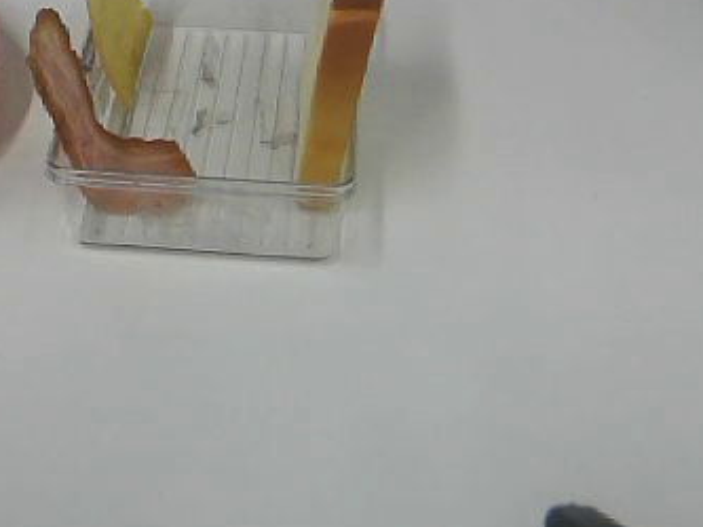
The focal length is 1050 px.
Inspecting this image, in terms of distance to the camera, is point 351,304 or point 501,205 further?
point 501,205

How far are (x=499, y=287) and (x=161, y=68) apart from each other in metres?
0.221

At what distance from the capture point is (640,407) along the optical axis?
43.6cm

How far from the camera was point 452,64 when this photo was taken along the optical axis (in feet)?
1.907

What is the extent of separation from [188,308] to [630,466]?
0.188 meters

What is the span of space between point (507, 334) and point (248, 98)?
19.2 centimetres

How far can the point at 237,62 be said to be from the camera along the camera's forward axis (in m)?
0.572

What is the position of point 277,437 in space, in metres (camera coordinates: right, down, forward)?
(-0.029, 0.068, 0.411)

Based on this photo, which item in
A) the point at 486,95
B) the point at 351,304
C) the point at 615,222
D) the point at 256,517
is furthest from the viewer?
the point at 486,95

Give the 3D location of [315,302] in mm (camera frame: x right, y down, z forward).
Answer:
(-16, 17, 461)

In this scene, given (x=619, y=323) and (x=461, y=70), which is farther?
(x=461, y=70)

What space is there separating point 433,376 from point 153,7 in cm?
28.1

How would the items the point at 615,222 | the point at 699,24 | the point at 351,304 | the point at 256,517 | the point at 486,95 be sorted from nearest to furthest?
the point at 256,517, the point at 351,304, the point at 615,222, the point at 486,95, the point at 699,24

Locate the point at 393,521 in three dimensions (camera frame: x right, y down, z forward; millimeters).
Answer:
(16, 96, 390)

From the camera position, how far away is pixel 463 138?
541mm

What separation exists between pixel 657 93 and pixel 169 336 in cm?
29.1

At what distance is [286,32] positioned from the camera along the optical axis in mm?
592

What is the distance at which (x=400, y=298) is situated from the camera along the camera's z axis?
466 mm

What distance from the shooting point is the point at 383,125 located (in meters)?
0.545

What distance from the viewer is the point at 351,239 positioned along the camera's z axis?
0.489 m

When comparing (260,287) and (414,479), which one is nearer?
(414,479)

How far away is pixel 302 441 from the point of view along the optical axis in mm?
411

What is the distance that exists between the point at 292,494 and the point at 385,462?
3.9cm
